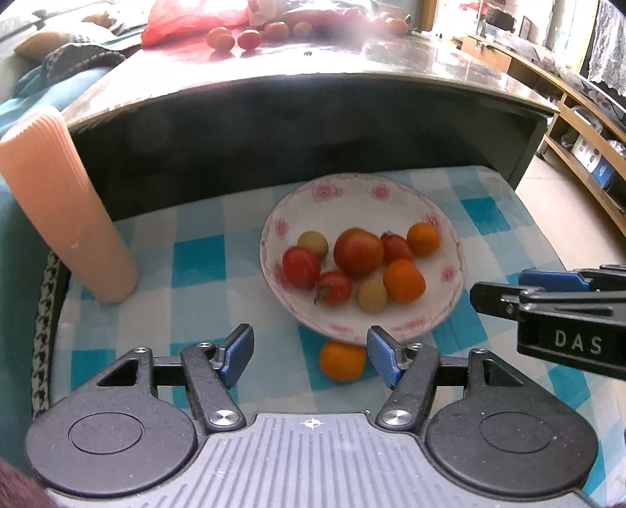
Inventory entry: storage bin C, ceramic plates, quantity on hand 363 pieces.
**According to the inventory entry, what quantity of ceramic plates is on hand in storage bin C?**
The quantity on hand is 363 pieces.

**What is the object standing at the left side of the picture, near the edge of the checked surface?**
It is a tall, peach-coloured cylindrical object with a ribbed upper end.

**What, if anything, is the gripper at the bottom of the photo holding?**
Nothing; its jaws are open.

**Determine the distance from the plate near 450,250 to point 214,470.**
Roughly 259 mm.

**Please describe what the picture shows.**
An open gripper faces a patterned plate of assorted round produce on a blue and white checked cloth, with a second gripper at the right and a dark-sided table with a glossy top behind.

